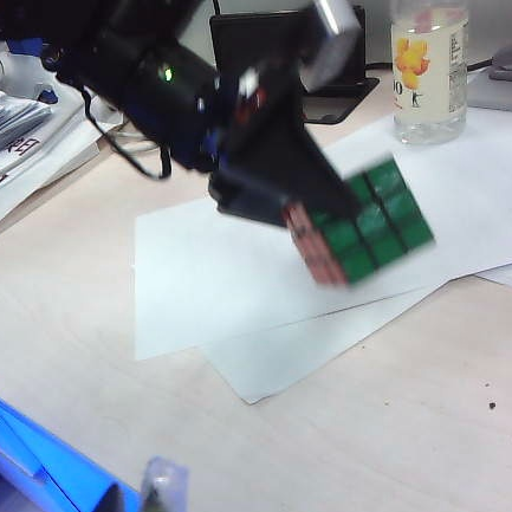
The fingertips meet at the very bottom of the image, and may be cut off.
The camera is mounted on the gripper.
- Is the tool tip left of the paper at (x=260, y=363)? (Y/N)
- Y
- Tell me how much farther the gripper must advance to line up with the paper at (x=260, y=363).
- about 0.24 m
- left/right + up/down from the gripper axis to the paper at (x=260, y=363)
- 0.06 m right / 0.17 m down
